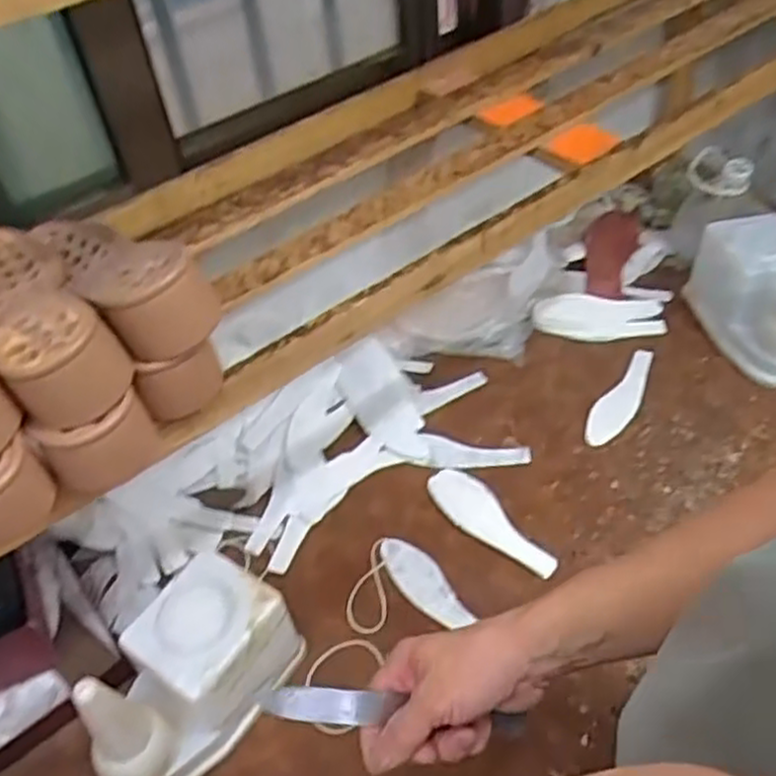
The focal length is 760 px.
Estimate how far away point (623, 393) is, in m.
0.908
